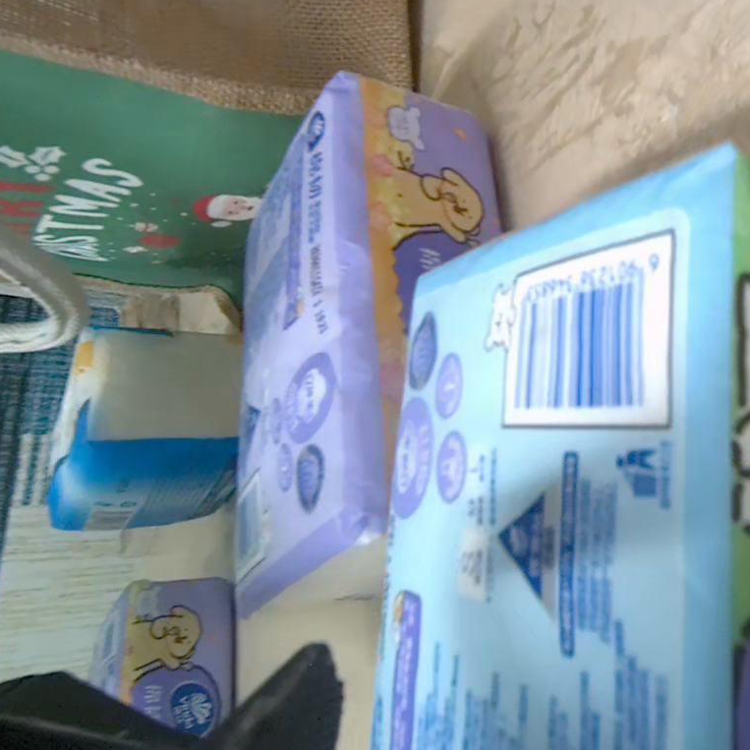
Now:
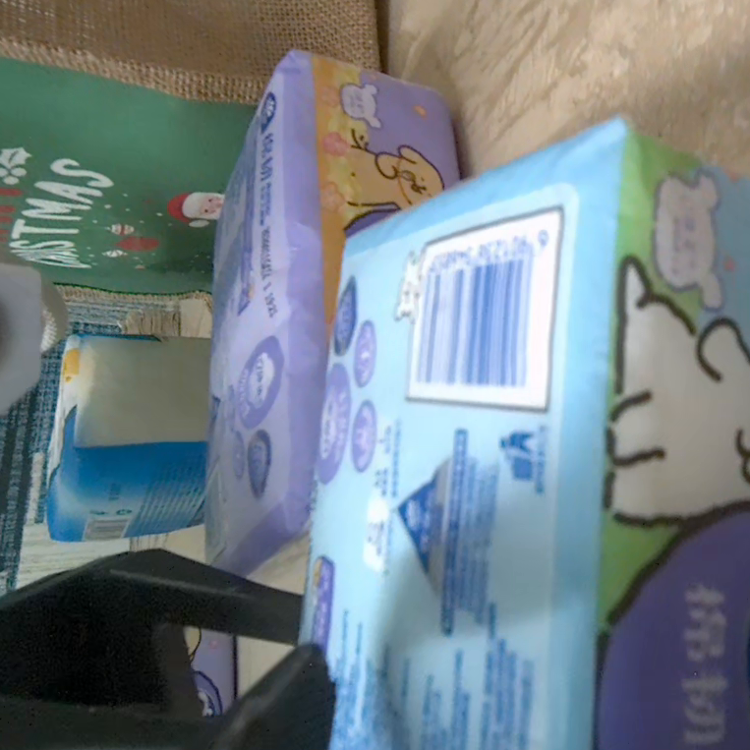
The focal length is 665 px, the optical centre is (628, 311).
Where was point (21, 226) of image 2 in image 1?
[47, 221]
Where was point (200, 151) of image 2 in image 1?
[229, 156]
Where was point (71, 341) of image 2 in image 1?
[86, 333]
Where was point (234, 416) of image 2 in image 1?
[280, 429]
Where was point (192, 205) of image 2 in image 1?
[217, 207]
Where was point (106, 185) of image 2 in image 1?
[135, 184]
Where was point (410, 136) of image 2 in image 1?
[452, 158]
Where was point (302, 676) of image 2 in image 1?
on the gripper
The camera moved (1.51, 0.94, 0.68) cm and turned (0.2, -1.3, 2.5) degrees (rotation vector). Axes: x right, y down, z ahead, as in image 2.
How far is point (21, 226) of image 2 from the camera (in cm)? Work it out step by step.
Match in image 1: (47, 221)
Lens distortion: small
With the camera's turn undone = (47, 221) rotated by (-0.2, 1.3, -2.5) degrees = (70, 250)
Disparity in x = 70 - 21 = 49 px
Pixels from centre = 70 - 628 = -558 px
Depth = (focal length * move right - pixels from centre * move ahead) / disparity = (665 * 1.51 - (-558) * 0.68) / 49 = (1004.15 - (-379.44)) / 49 = 1383.59 / 49 = 28.2 cm
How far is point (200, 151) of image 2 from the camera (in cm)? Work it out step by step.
Match in image 1: (229, 156)
Lens distortion: small, but non-square pixels can throw off triangulation
Depth by eye: about 27.7 cm
